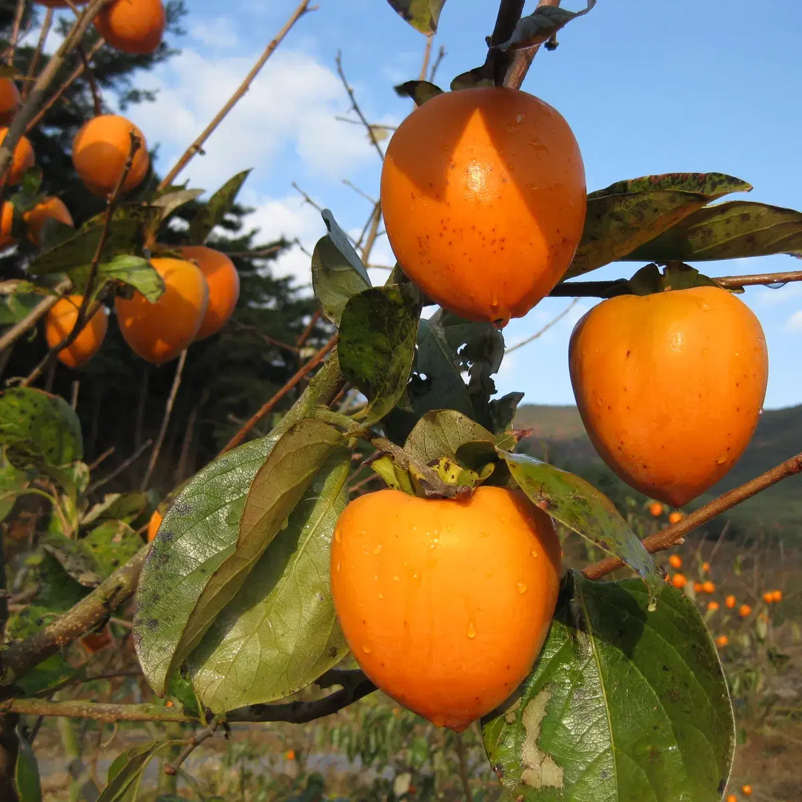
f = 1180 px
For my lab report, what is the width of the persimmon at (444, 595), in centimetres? Roughly 6.8 centimetres.
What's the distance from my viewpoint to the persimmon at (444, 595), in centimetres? Roughly 34.8 centimetres.
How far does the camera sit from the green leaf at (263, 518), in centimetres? Roughly 37.7 centimetres.
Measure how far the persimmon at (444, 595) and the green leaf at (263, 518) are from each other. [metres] Roughly 0.067 metres.
